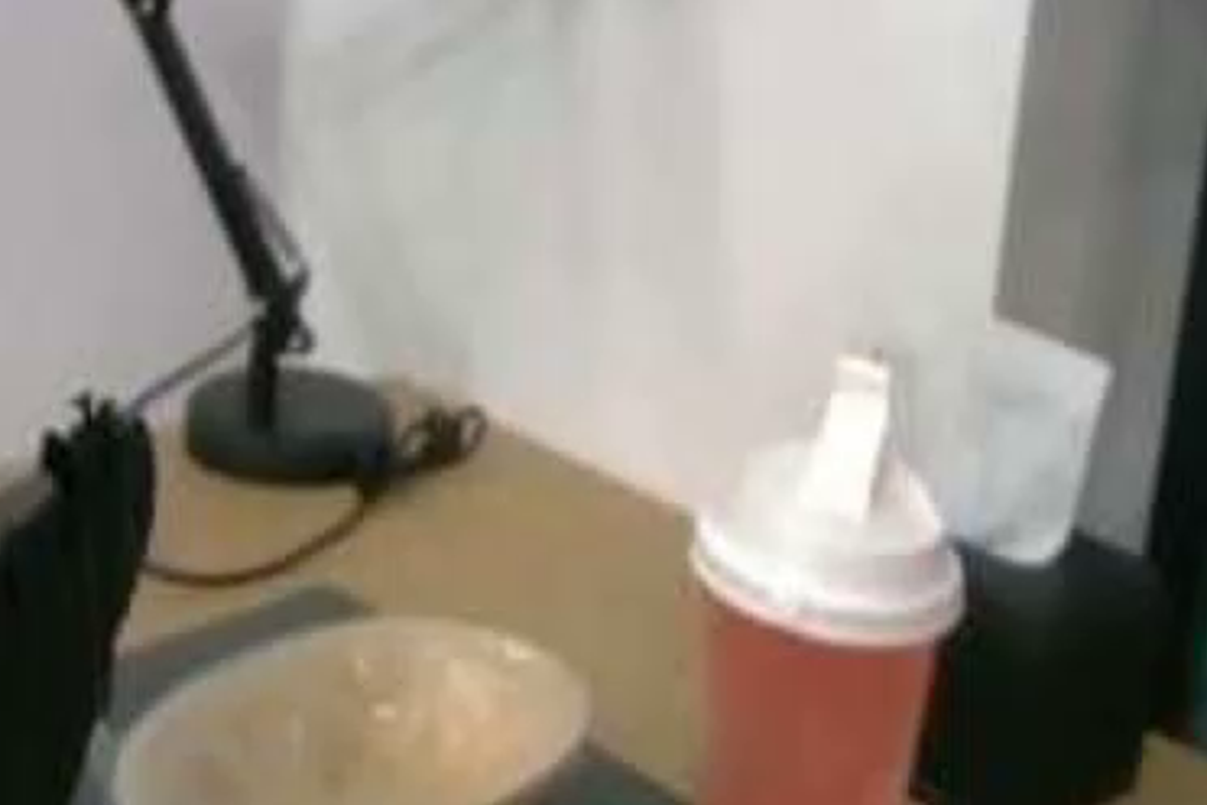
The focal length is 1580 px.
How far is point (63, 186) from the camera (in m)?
1.35
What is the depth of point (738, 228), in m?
1.09
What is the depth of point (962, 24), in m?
0.97
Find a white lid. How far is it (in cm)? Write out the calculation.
Pixel: (832, 546)
Endpoints: (768, 452), (955, 617)
Apparent size = √((955 − 768)² + (617 − 452)²) = 249 px
Physical size ≈ 7.6 cm
Depth = focal length × physical size ÷ apparent size = 1580 × 7.6 ÷ 249 = 48.2 cm
